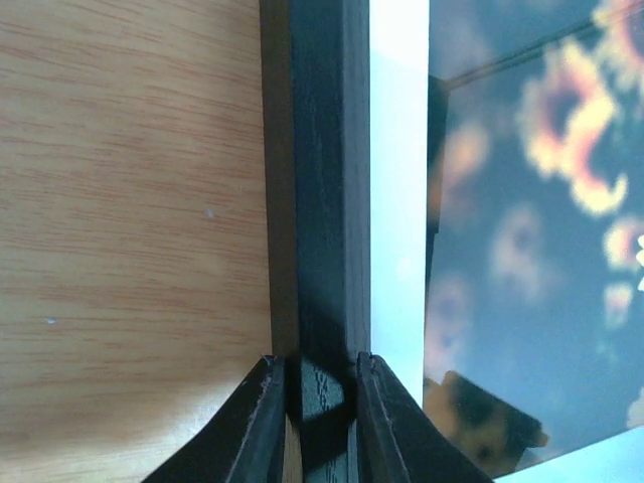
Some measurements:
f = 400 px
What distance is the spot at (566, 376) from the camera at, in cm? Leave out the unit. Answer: 14.3
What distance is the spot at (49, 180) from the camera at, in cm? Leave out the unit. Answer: 8.6
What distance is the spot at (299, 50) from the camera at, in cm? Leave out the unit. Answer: 8.0
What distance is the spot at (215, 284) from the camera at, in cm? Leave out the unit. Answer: 10.2
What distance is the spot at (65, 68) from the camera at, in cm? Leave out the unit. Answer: 8.4
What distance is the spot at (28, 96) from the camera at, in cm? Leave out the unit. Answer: 8.2
